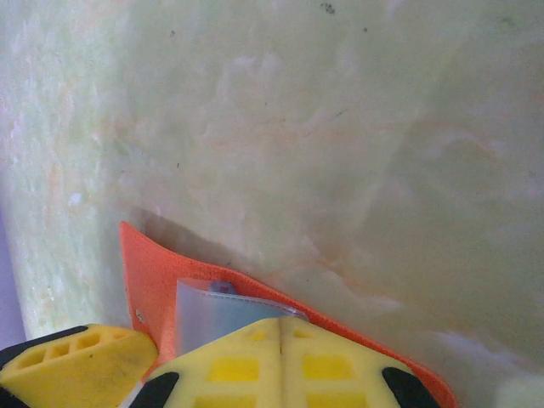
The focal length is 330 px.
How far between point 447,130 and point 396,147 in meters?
0.011

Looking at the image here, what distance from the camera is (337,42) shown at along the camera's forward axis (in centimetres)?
7.7

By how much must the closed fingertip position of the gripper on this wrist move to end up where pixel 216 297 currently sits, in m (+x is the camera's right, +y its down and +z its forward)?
(-0.021, -0.006, 0.014)

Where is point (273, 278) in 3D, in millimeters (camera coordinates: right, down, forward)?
(0, 23, 104)

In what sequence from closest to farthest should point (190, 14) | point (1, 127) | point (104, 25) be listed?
point (190, 14) → point (104, 25) → point (1, 127)

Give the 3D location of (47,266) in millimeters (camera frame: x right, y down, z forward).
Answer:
(-210, 57, 302)

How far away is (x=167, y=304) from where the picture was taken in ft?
0.462

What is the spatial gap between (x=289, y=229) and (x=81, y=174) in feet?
0.547

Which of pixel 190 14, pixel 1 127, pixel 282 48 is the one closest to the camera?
pixel 282 48

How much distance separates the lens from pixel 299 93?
86 millimetres

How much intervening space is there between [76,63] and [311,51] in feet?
0.524

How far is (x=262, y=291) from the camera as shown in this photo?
0.347ft

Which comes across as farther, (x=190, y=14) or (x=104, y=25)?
(x=104, y=25)

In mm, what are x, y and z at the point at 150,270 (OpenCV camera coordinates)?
(-54, 29, 143)

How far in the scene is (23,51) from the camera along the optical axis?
246 mm

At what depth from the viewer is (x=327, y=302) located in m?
0.091

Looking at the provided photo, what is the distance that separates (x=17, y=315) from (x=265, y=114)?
24.85 inches

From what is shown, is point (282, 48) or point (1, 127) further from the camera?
point (1, 127)

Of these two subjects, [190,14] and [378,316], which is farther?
[190,14]

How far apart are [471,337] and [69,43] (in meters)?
0.228

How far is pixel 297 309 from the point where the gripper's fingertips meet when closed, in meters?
0.009

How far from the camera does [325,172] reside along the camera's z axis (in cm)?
8.5

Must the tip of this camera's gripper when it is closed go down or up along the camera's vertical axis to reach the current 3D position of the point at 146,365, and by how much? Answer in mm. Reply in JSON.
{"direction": "down", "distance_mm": 43}

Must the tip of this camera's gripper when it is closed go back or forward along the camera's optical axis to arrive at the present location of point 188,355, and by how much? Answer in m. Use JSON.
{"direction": "back", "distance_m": 0.022}

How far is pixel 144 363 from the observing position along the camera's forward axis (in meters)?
0.162

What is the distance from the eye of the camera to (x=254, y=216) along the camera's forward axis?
0.344 feet

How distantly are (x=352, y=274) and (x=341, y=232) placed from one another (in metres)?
0.011
